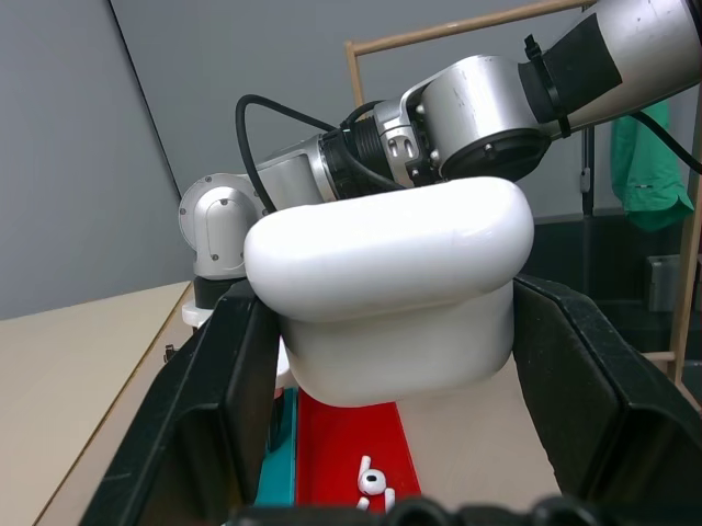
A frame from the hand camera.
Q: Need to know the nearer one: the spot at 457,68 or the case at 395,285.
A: Between the spot at 457,68 and the case at 395,285, the one more in the foreground is the case at 395,285.
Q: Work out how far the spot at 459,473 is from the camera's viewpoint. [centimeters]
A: Seen from the camera, the spot at 459,473 lies at a depth of 26.2 cm.
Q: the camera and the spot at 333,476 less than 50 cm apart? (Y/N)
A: Y.
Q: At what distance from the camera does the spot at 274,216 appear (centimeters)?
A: Looking through the camera, the spot at 274,216 is about 7.9 cm away.
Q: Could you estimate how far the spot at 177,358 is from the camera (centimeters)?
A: The depth of the spot at 177,358 is 6.8 cm.
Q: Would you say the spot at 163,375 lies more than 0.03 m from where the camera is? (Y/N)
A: Y.
